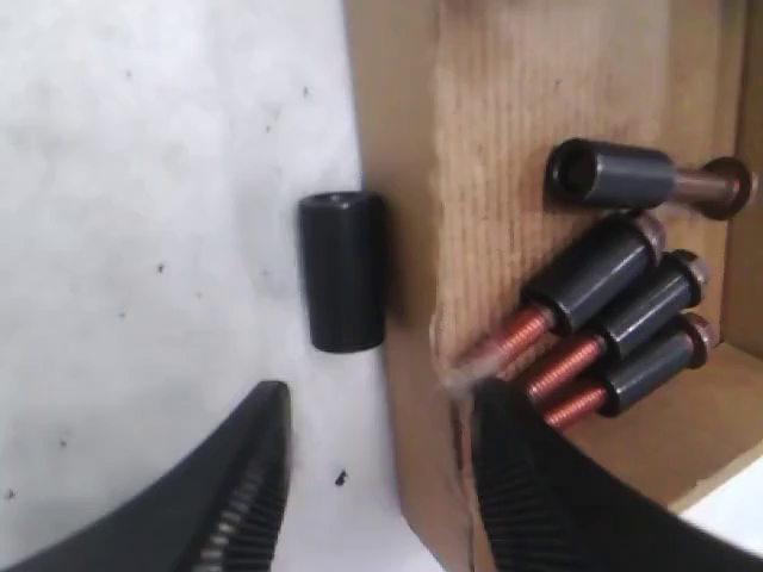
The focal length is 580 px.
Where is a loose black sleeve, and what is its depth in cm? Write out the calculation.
Pixel: (342, 271)
Opposite edges: (341, 192), (351, 352)
Span in the image = √((351 - 341)² + (352 - 192)²) = 160 px
Actual span ≈ 3.7 cm
Depth = focal length · actual span / span in the image = 580 · 3.7 / 160 = 13.4 cm
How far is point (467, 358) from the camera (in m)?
0.165
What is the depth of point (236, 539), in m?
0.079
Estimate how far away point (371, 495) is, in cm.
16.5
